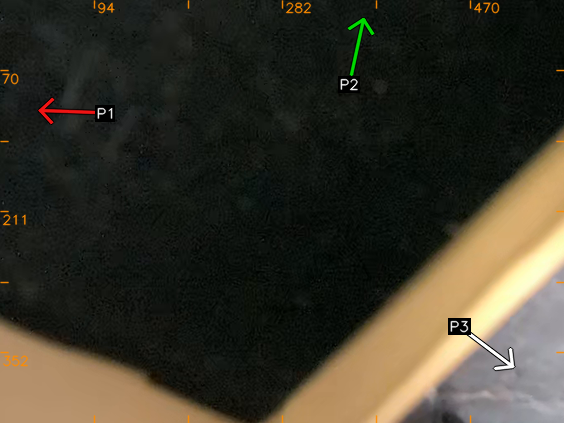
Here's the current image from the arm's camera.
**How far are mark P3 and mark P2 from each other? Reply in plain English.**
A string stretched from mark P3 to mark P2 would measure 0.057 m.

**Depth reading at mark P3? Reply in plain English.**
The depth of mark P3 is 0.086 m.

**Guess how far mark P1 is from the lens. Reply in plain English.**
Measured from the camera, mark P1 is 0.069 m away.

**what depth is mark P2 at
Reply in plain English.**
The z-distance from the camera to mark P2 is 0.058 m.

